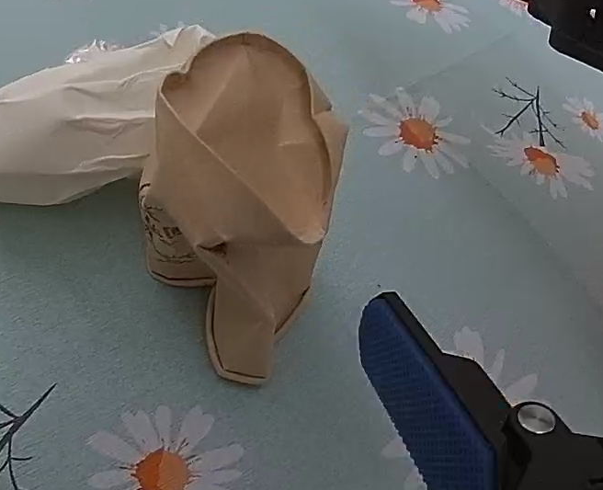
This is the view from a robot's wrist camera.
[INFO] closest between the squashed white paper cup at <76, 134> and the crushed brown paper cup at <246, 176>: crushed brown paper cup
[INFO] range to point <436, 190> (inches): 9.5
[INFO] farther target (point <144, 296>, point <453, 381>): point <144, 296>
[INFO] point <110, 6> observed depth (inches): 10.0
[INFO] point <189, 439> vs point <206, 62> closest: point <206, 62>
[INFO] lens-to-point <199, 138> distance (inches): 4.2
